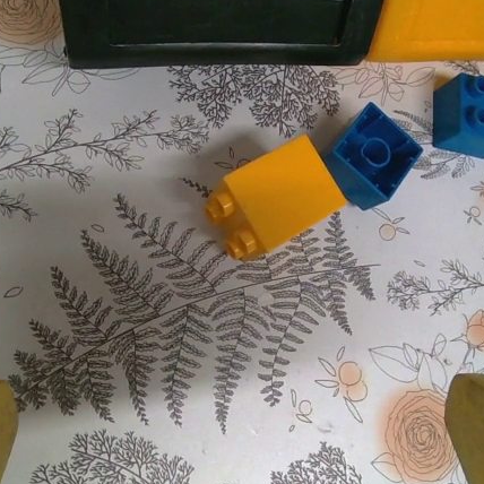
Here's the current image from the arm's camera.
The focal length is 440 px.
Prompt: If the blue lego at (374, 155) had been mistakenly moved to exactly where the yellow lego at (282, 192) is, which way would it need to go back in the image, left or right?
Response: right

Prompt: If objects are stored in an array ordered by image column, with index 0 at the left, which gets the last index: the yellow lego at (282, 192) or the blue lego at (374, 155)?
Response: the blue lego

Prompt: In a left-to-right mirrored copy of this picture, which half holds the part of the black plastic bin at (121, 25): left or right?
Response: right

